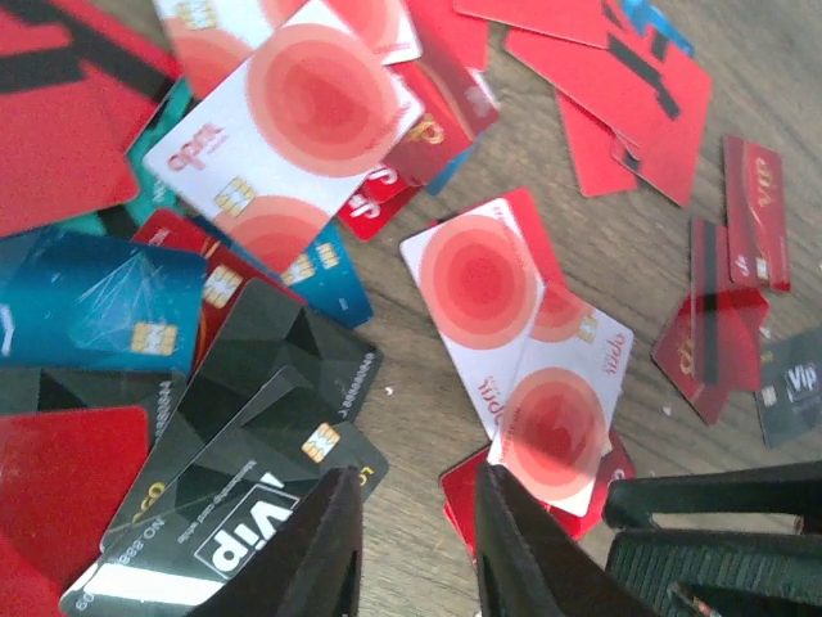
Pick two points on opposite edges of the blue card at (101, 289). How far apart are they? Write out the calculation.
Actual size ≈ 3.7 cm
Edge pixels: (97, 369), (104, 237)
Size in the image = √((104 - 97)² + (369 - 237)²) = 132 px
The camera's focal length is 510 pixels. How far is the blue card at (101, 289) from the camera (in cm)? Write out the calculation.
Depth = focal length · actual size / size in the image = 510 · 3.7 / 132 = 14.3 cm
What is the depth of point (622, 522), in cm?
16.3
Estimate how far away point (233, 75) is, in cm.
16.4
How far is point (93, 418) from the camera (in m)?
0.135
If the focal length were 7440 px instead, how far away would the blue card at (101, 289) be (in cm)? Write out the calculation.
Depth = focal length · actual size / size in the image = 7440 · 3.7 / 132 = 208.5 cm
